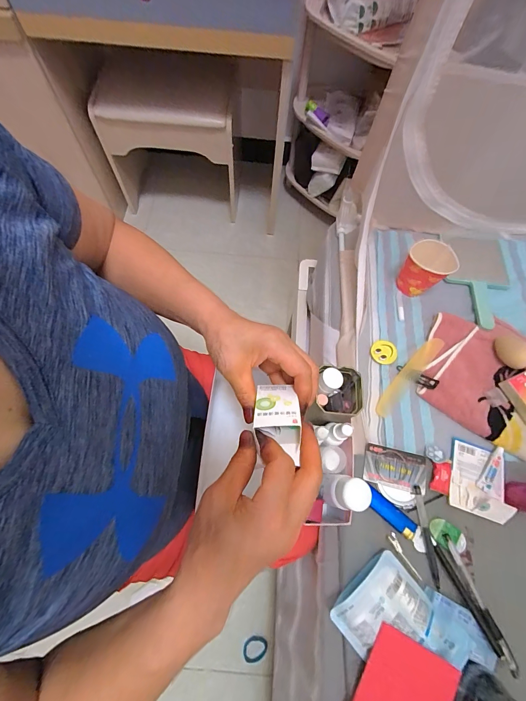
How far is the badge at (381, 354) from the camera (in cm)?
52.0
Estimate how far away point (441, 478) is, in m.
0.44
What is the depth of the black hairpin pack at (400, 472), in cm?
44.5
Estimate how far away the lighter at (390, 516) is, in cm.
42.4
